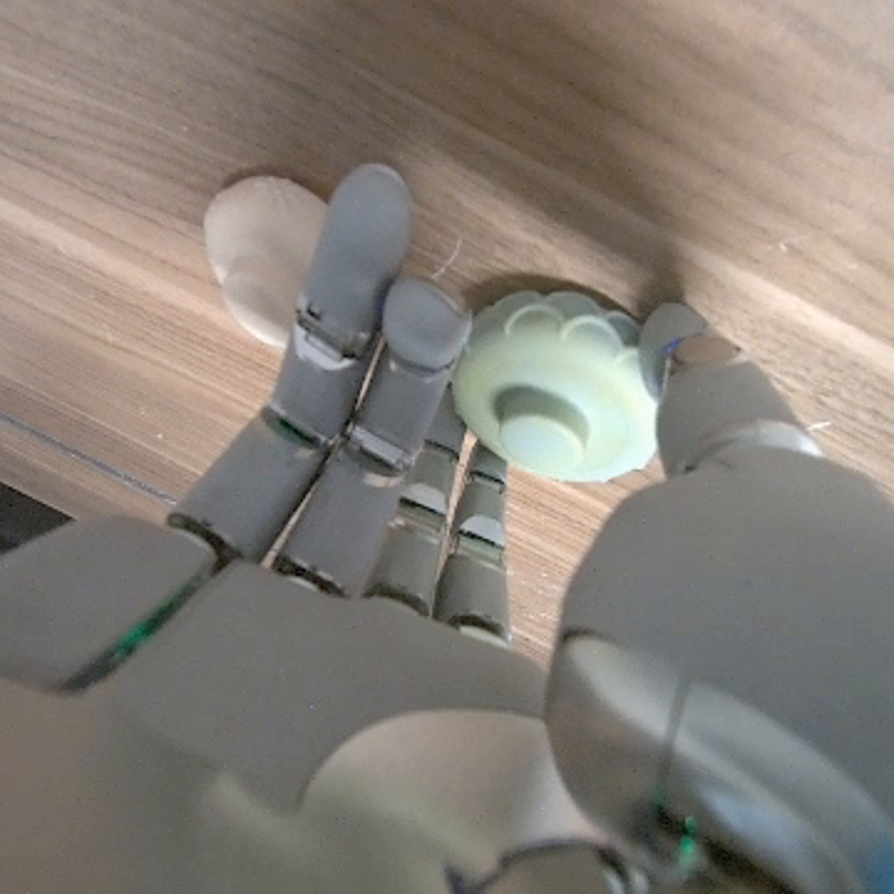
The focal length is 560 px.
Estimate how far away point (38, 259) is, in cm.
23.3
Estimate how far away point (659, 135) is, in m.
0.110
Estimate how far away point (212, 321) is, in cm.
22.0
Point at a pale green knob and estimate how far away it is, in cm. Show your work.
Pixel: (547, 383)
Edges: (553, 294), (553, 478)
Size in the image = 478 - 294 = 184 px
Actual size ≈ 4.5 cm
Depth = focal length × actual size / size in the image = 560 × 4.5 / 184 = 13.7 cm
